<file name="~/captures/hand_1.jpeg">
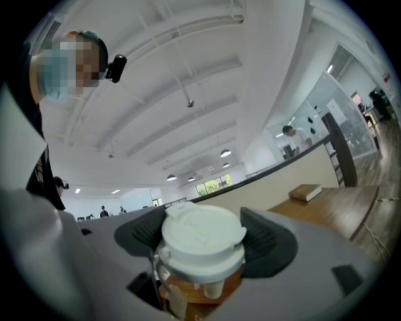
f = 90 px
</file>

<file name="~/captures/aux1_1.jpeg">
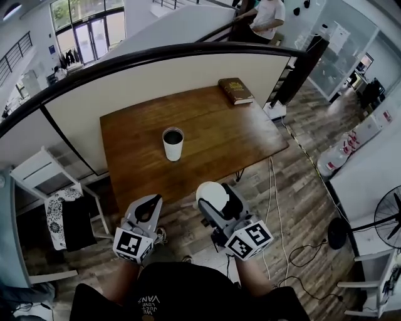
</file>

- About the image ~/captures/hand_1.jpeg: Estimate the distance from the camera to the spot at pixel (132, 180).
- Somewhere near 3.96 metres.
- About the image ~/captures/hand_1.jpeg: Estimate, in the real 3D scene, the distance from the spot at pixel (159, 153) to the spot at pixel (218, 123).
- About 3.18 metres apart.
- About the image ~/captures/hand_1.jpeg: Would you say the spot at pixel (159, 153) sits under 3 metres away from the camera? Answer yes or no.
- No.
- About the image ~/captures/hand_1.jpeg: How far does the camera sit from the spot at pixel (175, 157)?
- Approximately 5.15 metres.
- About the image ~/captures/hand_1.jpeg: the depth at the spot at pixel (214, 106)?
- About 3.18 metres from the camera.
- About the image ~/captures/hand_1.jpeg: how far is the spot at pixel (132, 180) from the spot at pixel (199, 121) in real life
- Straight line: 4.20 metres.
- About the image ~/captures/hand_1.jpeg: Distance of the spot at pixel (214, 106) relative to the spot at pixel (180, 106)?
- I get 1.25 metres.
